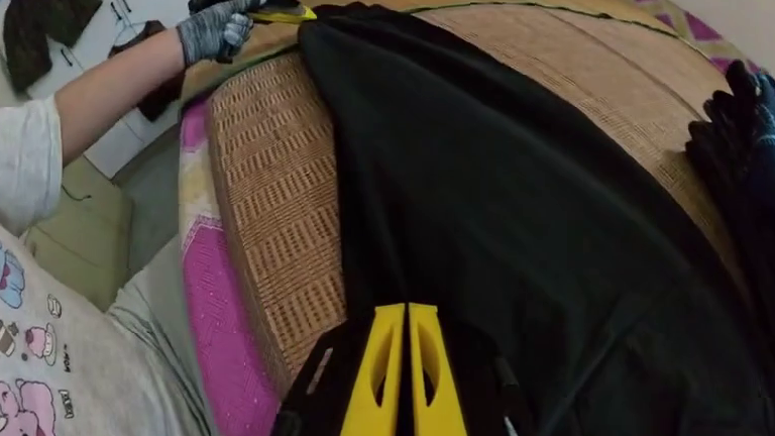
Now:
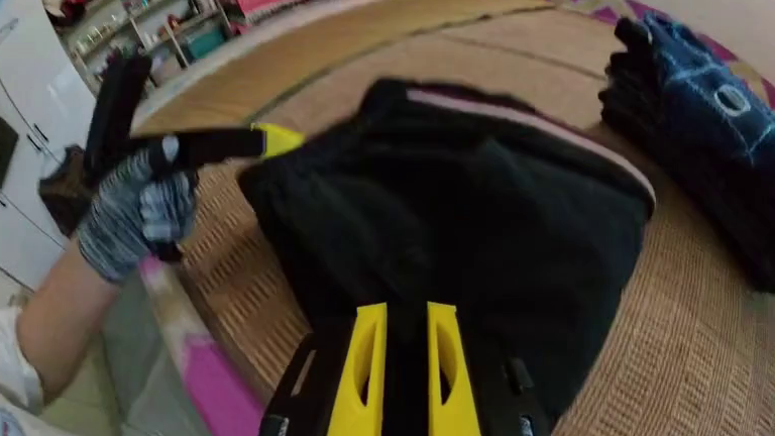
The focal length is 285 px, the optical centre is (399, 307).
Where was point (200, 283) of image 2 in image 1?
[229, 170]
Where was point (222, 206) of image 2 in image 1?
[276, 103]
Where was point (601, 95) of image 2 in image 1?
[692, 127]
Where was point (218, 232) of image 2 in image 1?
[263, 128]
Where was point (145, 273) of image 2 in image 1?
[184, 146]
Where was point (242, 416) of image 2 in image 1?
[223, 305]
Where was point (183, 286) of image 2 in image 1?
[213, 170]
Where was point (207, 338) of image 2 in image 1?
[218, 225]
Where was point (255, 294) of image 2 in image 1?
[276, 194]
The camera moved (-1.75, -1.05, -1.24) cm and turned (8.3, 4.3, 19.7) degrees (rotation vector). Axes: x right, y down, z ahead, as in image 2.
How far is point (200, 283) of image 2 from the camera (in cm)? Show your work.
Match in image 1: (229, 170)
Lens distortion: too large to triangulate
Depth by eye ≈ 26.1 cm
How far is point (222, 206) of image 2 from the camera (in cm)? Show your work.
Match in image 1: (276, 103)
Lens distortion: too large to triangulate
Depth by eye ≈ 30.4 cm
